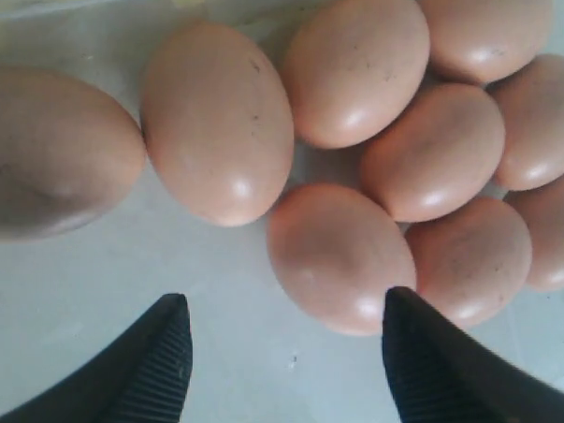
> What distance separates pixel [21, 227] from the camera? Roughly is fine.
Approx. 0.10 m.
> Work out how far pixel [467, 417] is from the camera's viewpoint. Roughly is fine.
Approx. 0.07 m.
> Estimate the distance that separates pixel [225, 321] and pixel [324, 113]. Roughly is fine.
Approx. 0.09 m.
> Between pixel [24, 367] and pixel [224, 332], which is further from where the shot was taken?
Pixel [224, 332].
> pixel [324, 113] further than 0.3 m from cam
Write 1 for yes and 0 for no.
0
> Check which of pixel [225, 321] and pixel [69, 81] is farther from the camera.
Pixel [225, 321].
